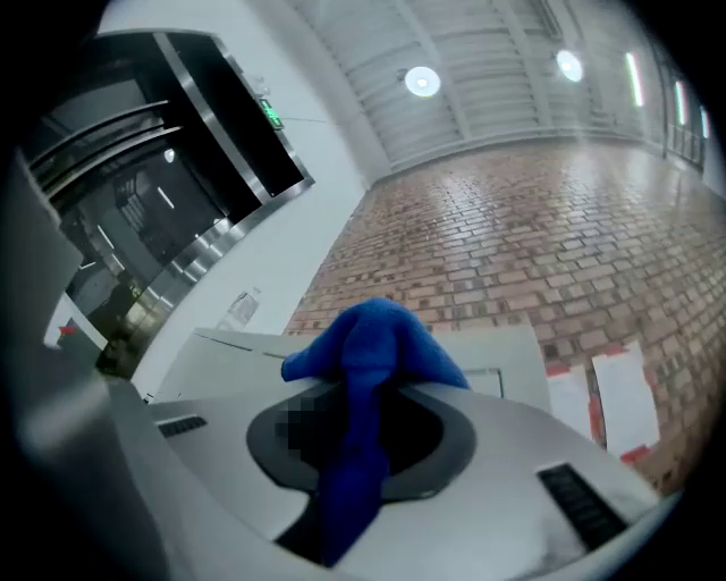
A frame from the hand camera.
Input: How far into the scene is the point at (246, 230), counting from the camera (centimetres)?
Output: From the lens, the point at (246, 230) is about 80.5 cm away.
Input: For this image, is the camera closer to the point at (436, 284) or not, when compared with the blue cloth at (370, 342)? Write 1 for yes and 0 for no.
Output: 0
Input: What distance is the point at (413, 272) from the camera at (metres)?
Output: From the lens, the point at (413, 272) is about 0.811 m away.
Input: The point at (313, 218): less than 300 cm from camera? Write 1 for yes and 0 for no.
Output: 1
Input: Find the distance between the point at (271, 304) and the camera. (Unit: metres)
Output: From the viewpoint of this photo, the point at (271, 304) is 0.903 m away.
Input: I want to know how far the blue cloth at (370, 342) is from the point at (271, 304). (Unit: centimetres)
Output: A straight line from the blue cloth at (370, 342) to the point at (271, 304) would be 96.6 cm long.
